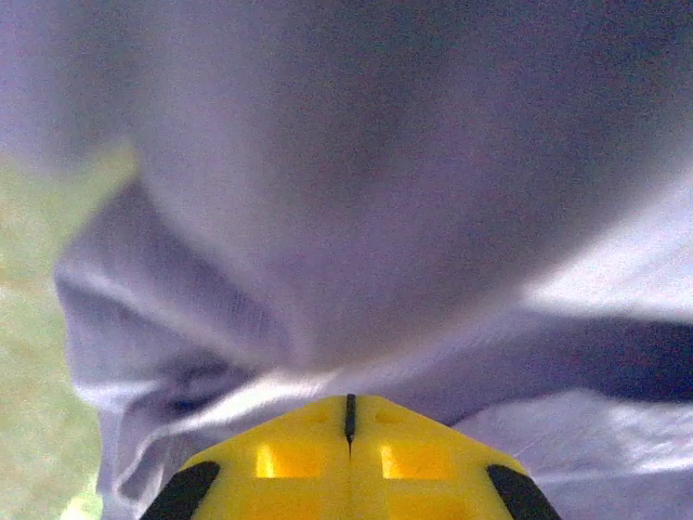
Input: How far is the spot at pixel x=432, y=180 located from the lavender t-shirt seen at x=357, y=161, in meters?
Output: 0.019 m.
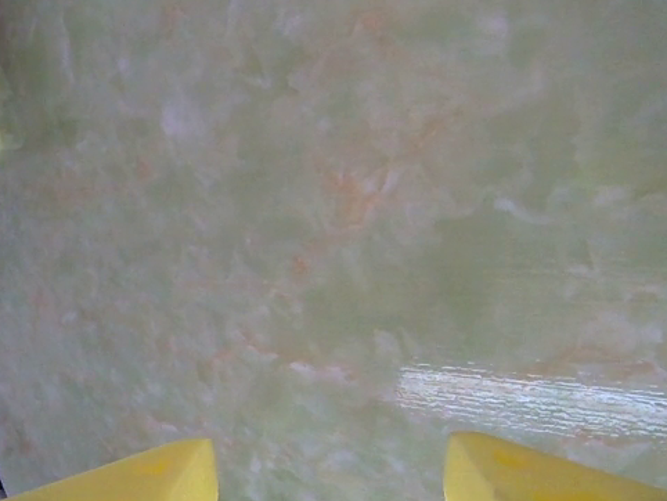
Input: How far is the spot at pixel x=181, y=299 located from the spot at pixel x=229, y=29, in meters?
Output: 0.162 m.
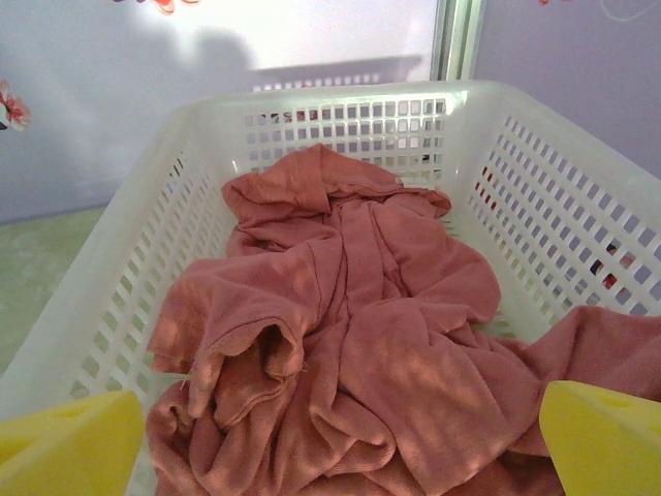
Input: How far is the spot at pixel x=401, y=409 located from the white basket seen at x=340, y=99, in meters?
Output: 0.244 m.
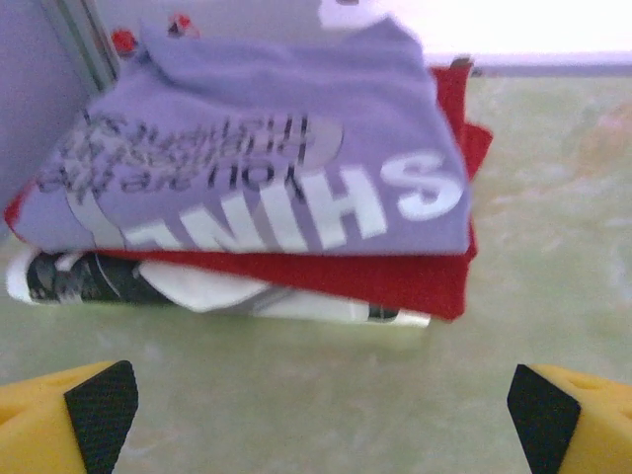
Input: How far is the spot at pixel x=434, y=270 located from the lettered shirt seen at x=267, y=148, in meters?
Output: 0.090 m.
